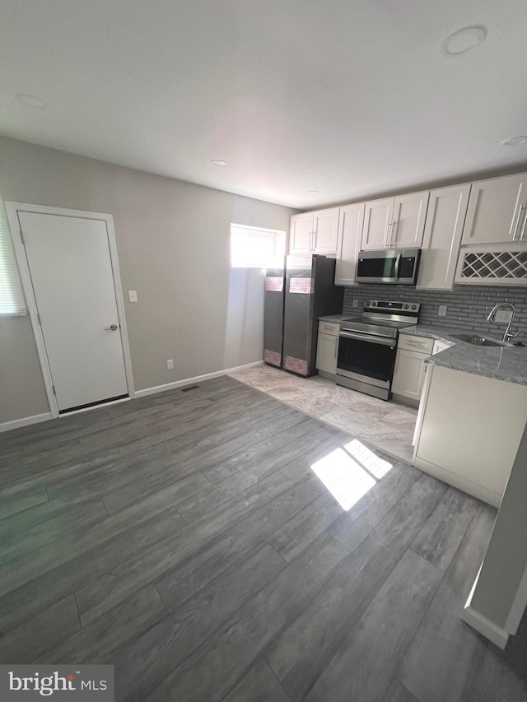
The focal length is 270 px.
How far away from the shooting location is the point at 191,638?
45.5 inches

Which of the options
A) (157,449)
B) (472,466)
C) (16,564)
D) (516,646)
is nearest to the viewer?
(516,646)

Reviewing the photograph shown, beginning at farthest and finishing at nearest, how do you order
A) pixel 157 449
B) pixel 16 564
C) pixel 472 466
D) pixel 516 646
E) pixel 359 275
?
pixel 359 275 > pixel 157 449 > pixel 472 466 > pixel 16 564 > pixel 516 646

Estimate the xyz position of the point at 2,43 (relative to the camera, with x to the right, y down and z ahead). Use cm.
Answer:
(-124, -147, 127)

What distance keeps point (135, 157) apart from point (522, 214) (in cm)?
369

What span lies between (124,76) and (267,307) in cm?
318

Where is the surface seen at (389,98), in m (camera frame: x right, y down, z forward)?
(0.76, -1.53, 1.62)

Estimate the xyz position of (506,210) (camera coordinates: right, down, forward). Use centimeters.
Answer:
(233, -135, 256)

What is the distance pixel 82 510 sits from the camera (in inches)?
70.1

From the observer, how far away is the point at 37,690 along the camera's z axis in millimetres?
1011

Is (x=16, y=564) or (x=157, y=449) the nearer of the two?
(x=16, y=564)

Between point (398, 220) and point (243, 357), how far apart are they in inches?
114

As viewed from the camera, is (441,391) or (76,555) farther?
(441,391)

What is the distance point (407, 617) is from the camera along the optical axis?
4.05ft

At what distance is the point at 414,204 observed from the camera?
312 cm

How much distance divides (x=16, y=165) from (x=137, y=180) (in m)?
1.01

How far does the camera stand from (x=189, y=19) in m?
1.16

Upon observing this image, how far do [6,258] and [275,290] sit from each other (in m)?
3.12

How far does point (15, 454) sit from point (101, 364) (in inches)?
44.0

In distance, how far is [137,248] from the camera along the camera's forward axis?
10.1ft

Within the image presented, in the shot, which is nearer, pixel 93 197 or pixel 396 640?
pixel 396 640

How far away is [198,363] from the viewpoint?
391cm

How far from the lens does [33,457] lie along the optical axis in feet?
7.48
